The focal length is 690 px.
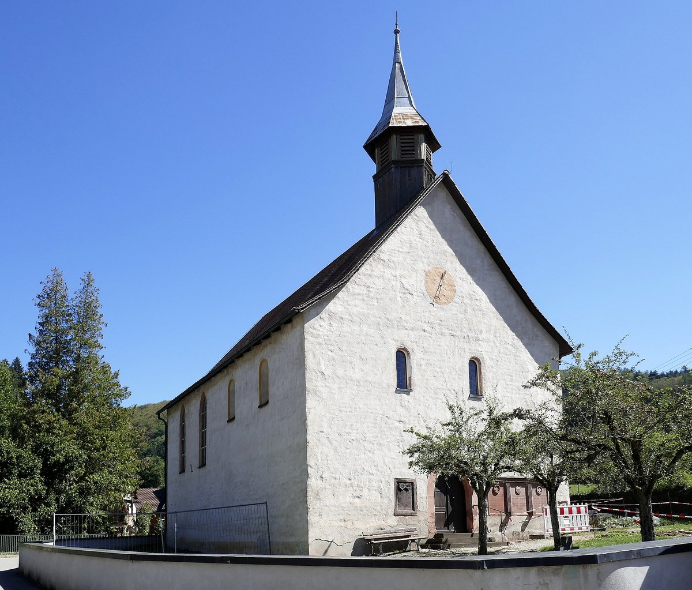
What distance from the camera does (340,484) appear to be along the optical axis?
17641 mm

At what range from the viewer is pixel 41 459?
1451 inches

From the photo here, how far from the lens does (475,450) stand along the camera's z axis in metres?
15.1

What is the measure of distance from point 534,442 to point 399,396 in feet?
15.7

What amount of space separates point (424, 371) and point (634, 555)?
40.9ft

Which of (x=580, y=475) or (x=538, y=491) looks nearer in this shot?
(x=580, y=475)

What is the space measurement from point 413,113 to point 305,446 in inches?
520

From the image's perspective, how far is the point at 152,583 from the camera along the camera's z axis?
12.0 meters

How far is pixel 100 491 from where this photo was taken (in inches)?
1532

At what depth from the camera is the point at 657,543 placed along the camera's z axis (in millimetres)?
8297

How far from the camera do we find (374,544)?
683 inches

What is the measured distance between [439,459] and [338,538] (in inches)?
152

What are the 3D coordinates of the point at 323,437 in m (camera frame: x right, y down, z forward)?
(-0.57, 3.67, 17.77)

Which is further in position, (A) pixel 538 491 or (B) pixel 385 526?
(A) pixel 538 491

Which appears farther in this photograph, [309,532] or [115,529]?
[115,529]

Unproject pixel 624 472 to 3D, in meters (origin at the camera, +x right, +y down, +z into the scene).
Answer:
(5.55, 3.53, 13.77)

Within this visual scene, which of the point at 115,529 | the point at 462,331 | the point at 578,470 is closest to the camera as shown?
the point at 578,470

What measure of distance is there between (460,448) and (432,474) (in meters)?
4.18

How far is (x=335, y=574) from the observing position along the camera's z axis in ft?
30.1

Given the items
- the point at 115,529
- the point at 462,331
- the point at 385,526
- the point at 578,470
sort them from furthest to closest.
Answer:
the point at 115,529, the point at 462,331, the point at 385,526, the point at 578,470

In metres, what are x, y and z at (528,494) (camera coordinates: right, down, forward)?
(5.62, 6.14, 21.23)

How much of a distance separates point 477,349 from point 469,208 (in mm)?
4527

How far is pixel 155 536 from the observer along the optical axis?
27.0 metres
